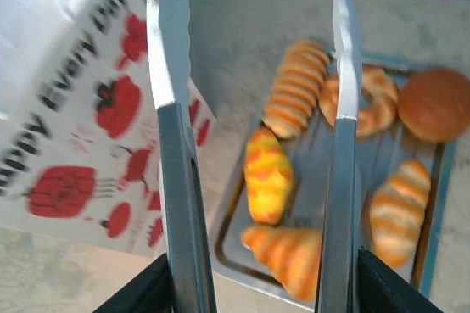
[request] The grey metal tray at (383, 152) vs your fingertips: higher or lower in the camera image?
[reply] higher
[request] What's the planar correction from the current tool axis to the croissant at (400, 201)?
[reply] right 5.9in and down 5.7in
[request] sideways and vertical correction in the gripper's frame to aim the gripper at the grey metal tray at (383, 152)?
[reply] right 6.0in and down 4.9in
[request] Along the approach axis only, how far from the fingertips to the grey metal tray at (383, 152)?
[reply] 12.5in
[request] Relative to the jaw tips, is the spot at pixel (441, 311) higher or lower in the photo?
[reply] lower
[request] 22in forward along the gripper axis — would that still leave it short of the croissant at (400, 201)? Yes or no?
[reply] no
